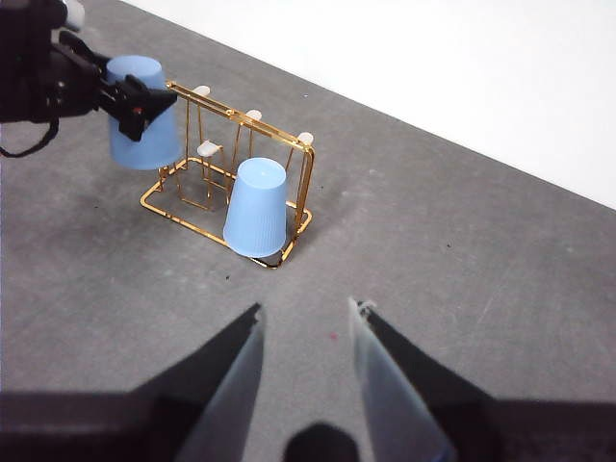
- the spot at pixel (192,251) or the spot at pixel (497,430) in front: the spot at pixel (497,430)
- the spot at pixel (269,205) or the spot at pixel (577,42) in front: the spot at pixel (269,205)
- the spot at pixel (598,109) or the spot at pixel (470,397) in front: the spot at pixel (470,397)
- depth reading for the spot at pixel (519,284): 25.7 inches
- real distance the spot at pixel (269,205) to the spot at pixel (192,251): 6.0 inches
